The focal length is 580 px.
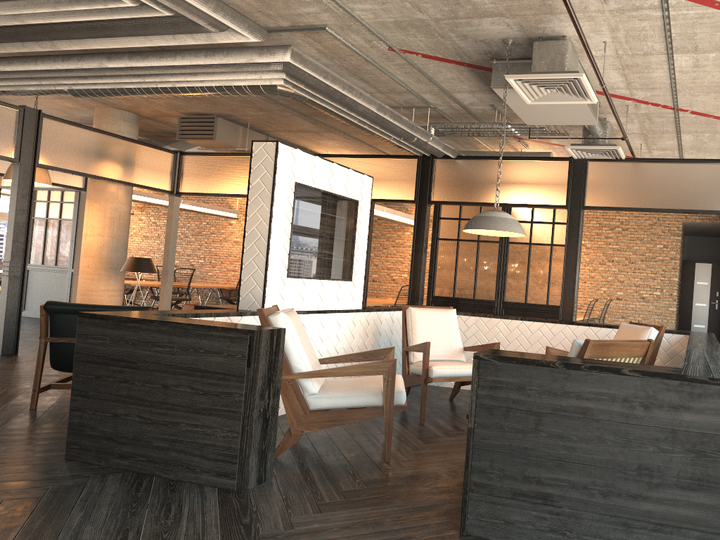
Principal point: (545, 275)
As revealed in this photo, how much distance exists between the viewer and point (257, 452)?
10.1 feet

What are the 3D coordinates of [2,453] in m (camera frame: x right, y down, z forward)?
(-3.05, 1.00, 3.29)

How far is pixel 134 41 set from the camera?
4.23 metres

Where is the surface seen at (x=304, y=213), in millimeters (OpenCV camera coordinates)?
(-1957, -508, 4752)

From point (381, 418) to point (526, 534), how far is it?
2.52 m

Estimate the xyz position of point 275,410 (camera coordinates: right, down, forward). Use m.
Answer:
(-1.46, 0.74, 3.18)

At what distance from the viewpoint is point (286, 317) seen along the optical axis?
361cm

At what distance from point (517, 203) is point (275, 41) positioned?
3.08 meters

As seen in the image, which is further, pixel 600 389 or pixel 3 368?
pixel 3 368

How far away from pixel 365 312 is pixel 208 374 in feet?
8.74

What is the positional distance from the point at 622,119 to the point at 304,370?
14.5 ft

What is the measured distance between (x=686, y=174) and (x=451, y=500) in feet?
15.5

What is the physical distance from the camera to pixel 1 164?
7711 mm

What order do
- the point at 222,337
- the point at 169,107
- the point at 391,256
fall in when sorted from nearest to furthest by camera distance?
the point at 222,337, the point at 169,107, the point at 391,256

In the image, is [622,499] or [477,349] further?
[477,349]

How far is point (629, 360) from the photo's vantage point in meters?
3.27

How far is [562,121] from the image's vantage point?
5931mm

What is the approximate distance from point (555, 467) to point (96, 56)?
16.5 ft

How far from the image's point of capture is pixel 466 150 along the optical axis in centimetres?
861

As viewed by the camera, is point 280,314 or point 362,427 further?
point 362,427

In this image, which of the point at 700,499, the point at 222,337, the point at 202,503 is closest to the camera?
the point at 700,499

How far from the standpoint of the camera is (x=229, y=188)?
816 cm

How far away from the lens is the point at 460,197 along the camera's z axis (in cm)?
728
